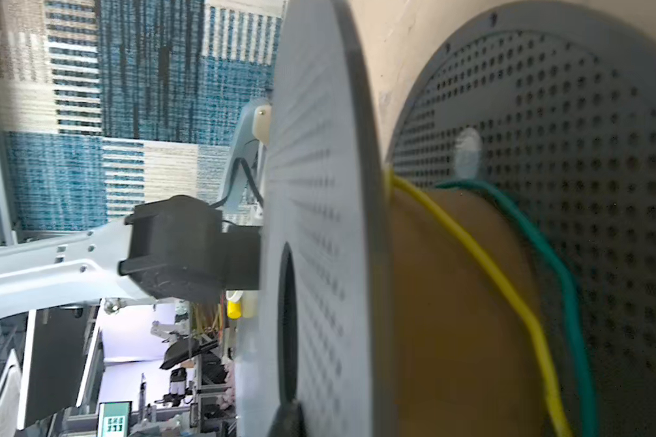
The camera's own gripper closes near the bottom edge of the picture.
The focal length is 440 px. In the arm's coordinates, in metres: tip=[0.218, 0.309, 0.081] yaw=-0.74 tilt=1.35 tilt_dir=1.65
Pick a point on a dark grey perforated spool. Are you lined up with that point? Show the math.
Dark grey perforated spool: at (620, 159)
Spot straight below the gripper: (546, 410)
Gap right in the image ≈ 0.027 m
Gap up in the image ≈ 0.055 m
Image right, in the arm's axes = (cos(yaw), sin(yaw)) = (cos(-0.74), sin(-0.74)) = (0.738, -0.674)
Image up, in the arm's axes = (-sin(yaw), cos(yaw)) = (0.674, 0.738)
Move = gap right × image right + gap up × image up = 0.027 × (0.738, -0.674) + 0.055 × (0.674, 0.738) = (0.057, 0.022) m
New position = tip + move = (0.218, 0.309) + (0.057, 0.022) = (0.275, 0.331) m
Length of the move = √(0.057² + 0.022²) = 0.061 m
Lined up (within 0.02 m)? 0.061 ≥ 0.02, so no
